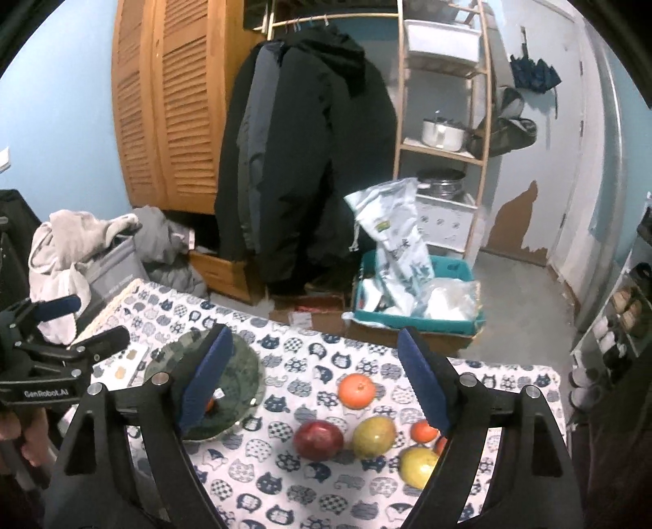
[request] Camera distance of point column 126, row 140 in inches? Use a full sentence.
[reply] Looking through the camera, point column 126, row 140 is about 32.8 inches away.
[request] Point column 441, row 175 closer than point column 314, row 204? True or false?
[reply] False
[request] farther from camera: point column 200, row 83 or point column 227, row 440? Use a full sentence.
[reply] In this photo, of point column 200, row 83 and point column 227, row 440, the more distant one is point column 200, row 83.
